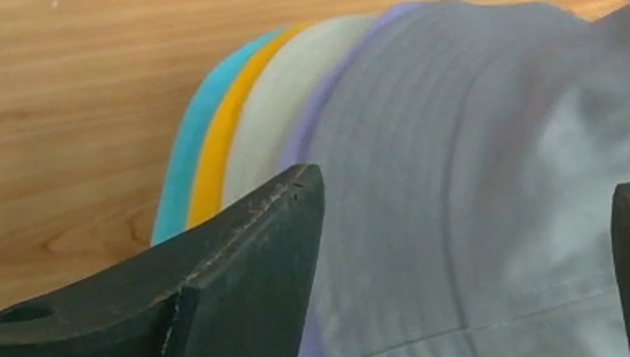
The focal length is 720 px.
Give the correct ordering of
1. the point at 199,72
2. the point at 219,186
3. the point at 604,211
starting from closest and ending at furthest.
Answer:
the point at 604,211 → the point at 219,186 → the point at 199,72

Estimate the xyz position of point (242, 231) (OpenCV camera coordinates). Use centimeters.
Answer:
(-1.0, 0.7, 11.1)

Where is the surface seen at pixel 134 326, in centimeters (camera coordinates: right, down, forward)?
(-1.7, 1.4, 7.6)

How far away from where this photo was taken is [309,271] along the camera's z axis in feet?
0.479

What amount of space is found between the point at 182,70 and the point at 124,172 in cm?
7.2

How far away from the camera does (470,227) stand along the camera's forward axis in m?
0.215

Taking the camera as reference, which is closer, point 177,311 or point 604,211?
point 177,311

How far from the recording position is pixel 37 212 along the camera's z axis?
386 mm

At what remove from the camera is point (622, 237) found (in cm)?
12.9

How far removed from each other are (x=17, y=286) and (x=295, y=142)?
18.6cm

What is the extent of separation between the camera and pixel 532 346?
0.202 metres

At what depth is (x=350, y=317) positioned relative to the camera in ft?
0.750

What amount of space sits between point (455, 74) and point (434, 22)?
0.031m

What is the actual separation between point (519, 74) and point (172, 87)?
0.256 meters

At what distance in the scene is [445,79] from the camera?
0.241m

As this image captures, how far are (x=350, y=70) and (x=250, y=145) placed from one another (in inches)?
1.70

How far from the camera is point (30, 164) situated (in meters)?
0.390

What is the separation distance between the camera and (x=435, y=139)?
23.1 cm

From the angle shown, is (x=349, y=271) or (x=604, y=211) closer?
(x=604, y=211)

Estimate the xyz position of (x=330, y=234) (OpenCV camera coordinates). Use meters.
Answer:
(0.006, 0.017, 0.236)

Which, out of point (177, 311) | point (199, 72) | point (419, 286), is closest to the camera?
point (177, 311)

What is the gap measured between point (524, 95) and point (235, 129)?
0.343ft

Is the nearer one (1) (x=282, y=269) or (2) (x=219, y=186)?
(1) (x=282, y=269)
